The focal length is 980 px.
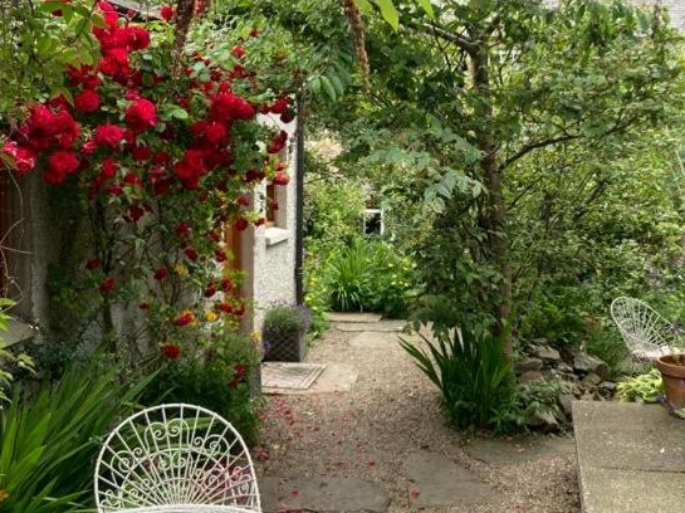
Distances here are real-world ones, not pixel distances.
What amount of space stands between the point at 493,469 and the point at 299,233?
4.87 meters

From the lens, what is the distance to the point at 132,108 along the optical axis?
468 cm

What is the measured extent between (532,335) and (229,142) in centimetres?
380

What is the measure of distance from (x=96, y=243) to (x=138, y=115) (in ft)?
3.59

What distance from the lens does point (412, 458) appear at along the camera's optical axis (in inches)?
263

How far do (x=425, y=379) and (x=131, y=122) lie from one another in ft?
15.2

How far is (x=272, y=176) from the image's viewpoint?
243 inches

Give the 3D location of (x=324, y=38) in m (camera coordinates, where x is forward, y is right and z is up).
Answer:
(6.02, -0.11, 1.34)

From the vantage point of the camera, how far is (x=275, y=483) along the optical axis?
6128 millimetres

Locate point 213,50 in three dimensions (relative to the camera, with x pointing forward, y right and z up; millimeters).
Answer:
(5631, -732, 1171)

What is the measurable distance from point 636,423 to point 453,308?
5.04ft

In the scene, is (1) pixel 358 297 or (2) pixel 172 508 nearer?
(2) pixel 172 508

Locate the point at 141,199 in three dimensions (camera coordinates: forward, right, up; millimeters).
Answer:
(5317, -1064, 306)

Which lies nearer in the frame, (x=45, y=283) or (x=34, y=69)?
(x=34, y=69)

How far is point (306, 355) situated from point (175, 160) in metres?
4.67

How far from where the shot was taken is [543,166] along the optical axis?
759 centimetres

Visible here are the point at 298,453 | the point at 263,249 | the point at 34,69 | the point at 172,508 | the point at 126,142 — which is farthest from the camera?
the point at 263,249

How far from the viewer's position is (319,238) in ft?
42.3

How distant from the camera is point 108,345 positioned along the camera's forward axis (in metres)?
5.54

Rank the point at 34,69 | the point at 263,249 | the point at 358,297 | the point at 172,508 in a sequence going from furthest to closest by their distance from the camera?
1. the point at 358,297
2. the point at 263,249
3. the point at 172,508
4. the point at 34,69

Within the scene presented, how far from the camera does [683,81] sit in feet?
22.3

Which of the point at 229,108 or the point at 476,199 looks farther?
the point at 476,199

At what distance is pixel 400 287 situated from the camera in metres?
11.7
